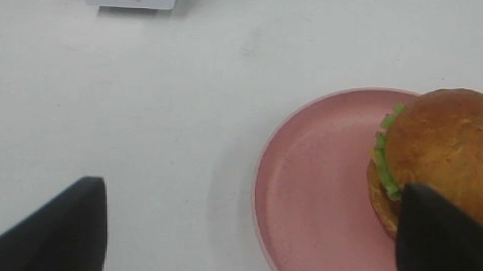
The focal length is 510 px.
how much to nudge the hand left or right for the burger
Maybe 12 cm to the right.
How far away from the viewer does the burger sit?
I'd estimate 28 cm.
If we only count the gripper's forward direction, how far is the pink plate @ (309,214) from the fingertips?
It's 22 cm.
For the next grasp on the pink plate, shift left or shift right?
From what I can see, right.
